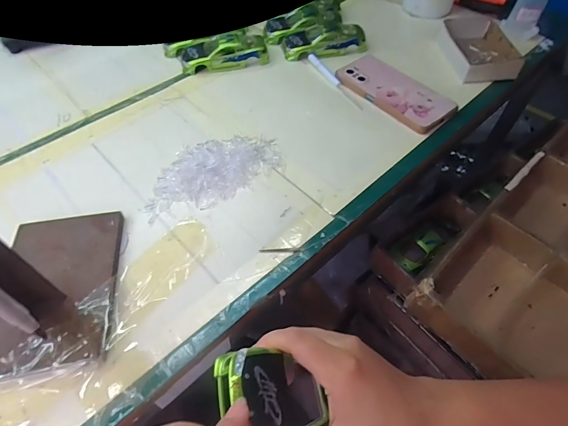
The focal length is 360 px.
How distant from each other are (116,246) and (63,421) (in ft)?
0.479

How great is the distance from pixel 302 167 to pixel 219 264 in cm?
15.2

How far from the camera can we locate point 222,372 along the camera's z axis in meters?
0.203

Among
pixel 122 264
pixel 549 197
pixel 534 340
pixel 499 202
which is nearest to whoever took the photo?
pixel 122 264

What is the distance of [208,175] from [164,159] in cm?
6.4

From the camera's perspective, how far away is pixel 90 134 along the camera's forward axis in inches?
17.66

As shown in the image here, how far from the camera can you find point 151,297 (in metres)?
0.328

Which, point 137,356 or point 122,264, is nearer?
point 137,356

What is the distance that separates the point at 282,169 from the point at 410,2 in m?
0.418

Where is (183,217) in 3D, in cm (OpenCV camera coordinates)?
(-10.6, 0.5, 37.9)

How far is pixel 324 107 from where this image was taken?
0.482 m

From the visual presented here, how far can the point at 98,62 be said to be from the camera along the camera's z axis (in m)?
0.535

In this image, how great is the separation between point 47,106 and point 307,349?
47.1 centimetres

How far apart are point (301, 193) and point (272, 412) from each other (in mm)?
240

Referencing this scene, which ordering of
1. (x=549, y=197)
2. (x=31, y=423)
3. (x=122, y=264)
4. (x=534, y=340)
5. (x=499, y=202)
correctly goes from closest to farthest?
(x=31, y=423) → (x=122, y=264) → (x=534, y=340) → (x=499, y=202) → (x=549, y=197)

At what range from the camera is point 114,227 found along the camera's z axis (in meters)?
0.356

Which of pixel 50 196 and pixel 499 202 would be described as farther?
pixel 499 202

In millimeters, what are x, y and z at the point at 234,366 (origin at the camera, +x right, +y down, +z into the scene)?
(-28, 87, 203)

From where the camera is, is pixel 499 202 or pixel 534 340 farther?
pixel 499 202

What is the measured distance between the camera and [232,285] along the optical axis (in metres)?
0.332

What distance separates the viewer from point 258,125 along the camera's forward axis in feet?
1.517

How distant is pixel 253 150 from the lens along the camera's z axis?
430 mm

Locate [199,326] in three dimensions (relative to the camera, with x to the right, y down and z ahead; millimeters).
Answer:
(-74, 99, 312)
